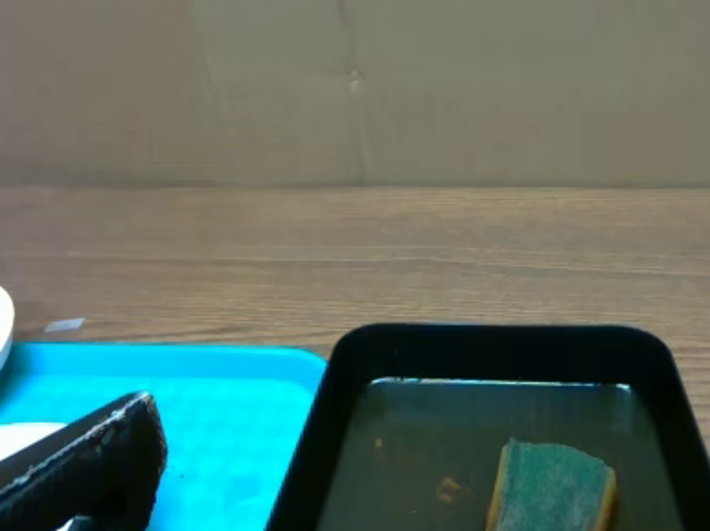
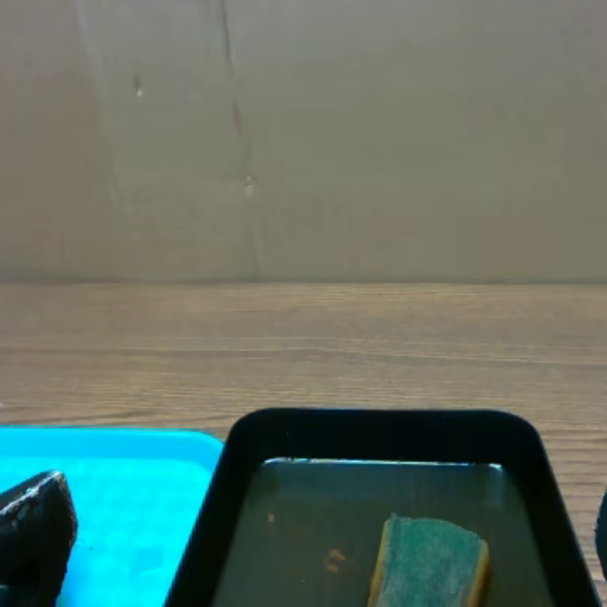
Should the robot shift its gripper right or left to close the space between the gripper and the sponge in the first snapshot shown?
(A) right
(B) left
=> A
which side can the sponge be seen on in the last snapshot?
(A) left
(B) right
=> B
